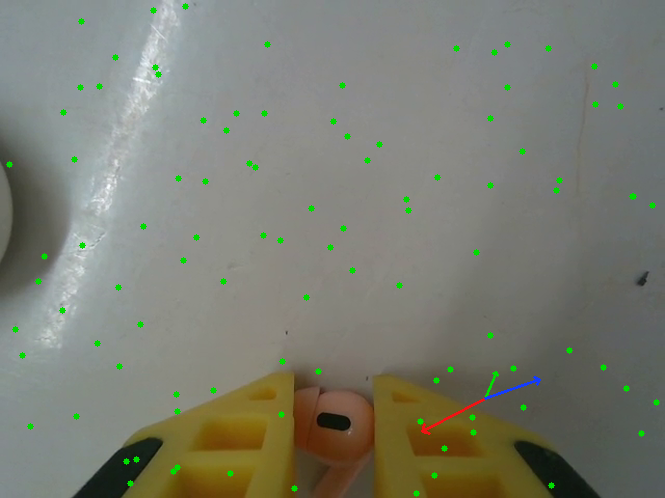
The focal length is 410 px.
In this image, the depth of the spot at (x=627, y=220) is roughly 9 cm.
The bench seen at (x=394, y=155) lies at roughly 9 cm from the camera.
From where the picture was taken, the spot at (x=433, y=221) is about 9 cm away.
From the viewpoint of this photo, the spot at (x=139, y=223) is 9 cm away.
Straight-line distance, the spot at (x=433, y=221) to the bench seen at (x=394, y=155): 2 cm.
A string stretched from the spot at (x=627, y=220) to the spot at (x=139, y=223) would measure 11 cm.
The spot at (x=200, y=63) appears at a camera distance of 9 cm.
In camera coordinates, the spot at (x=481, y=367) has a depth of 10 cm.
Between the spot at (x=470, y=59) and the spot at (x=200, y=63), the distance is 6 cm.
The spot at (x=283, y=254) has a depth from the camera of 9 cm.
